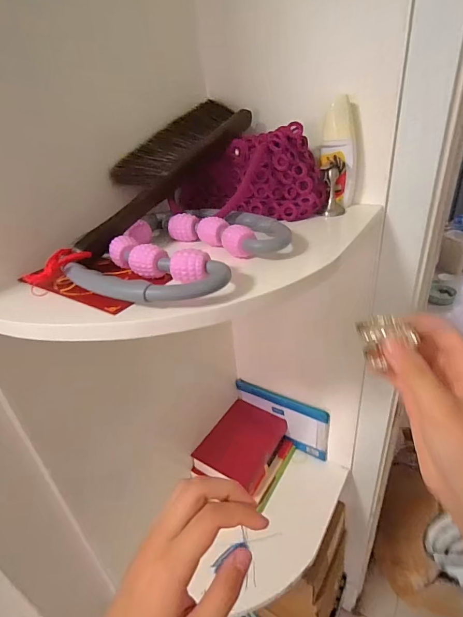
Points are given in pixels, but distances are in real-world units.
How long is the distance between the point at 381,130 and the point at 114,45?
426 mm

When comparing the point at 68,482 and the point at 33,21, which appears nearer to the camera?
the point at 33,21

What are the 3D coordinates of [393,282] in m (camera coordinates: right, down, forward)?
(0.275, -0.043, 0.599)

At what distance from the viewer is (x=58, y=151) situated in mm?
496

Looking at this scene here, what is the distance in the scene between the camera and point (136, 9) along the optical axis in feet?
1.803

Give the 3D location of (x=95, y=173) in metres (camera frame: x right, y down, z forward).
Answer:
(-0.215, -0.213, 0.556)

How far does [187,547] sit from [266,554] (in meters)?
0.616

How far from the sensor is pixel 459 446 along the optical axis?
0.740ft

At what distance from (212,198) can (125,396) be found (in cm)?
65.4

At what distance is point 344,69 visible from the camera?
50.9 cm

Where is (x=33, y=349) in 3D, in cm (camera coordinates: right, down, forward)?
(-44.5, 9.3, 79.6)

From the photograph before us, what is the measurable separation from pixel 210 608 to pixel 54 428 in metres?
0.745

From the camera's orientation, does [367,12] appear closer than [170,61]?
Yes

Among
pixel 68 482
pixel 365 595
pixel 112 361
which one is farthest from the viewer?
pixel 365 595

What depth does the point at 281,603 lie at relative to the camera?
41.01 inches

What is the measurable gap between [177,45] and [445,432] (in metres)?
0.688

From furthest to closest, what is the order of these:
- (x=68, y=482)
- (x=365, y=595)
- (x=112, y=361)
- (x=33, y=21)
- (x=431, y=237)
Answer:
(x=365, y=595)
(x=112, y=361)
(x=68, y=482)
(x=431, y=237)
(x=33, y=21)

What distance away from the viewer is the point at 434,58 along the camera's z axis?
0.438 m

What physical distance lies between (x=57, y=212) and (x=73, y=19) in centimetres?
27.3

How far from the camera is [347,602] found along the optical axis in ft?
3.978

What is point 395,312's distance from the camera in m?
0.615

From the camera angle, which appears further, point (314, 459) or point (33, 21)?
point (314, 459)

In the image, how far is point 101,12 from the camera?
1.713 feet
